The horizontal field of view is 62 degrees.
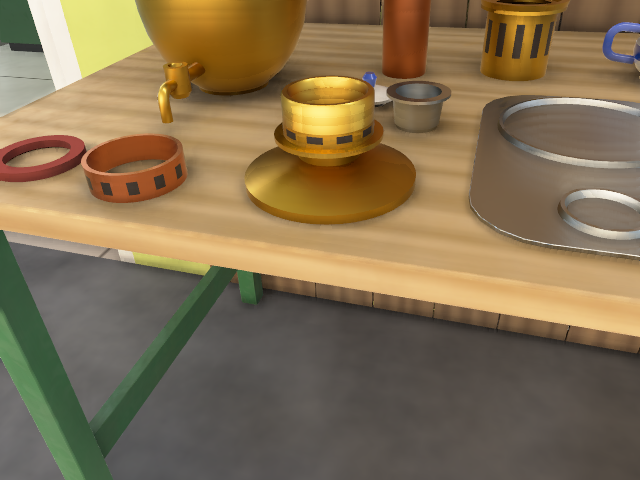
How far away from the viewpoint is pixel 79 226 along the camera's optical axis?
17.38 inches

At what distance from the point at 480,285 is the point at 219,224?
0.658 feet

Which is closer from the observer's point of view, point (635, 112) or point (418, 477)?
point (635, 112)

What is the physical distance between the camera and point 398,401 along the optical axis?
1100 millimetres

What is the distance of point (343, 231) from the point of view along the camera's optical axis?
403 millimetres

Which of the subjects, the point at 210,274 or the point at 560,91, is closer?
the point at 560,91

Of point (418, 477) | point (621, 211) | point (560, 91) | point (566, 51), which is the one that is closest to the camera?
point (621, 211)

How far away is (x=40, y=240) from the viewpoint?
1.658m

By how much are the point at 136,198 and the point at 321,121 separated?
172mm

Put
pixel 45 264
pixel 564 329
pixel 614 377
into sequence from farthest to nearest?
pixel 45 264
pixel 564 329
pixel 614 377

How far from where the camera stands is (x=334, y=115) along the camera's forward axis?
0.401 meters

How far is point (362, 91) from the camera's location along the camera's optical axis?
440 millimetres

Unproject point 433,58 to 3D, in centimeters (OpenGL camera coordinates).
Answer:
(16.4, 26.3, -77.0)

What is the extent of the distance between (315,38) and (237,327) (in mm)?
713

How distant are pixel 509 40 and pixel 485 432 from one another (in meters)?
0.730

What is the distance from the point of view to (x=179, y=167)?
0.468m

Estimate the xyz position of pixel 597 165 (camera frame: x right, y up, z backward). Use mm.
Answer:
(242, 65, -464)

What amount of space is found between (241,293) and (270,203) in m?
0.963

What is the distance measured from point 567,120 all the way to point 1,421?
3.843 ft

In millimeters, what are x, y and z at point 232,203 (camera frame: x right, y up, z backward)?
(-73, 30, -444)

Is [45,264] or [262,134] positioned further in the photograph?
[45,264]

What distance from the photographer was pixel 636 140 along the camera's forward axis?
507mm

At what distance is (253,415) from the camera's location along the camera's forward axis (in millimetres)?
1084
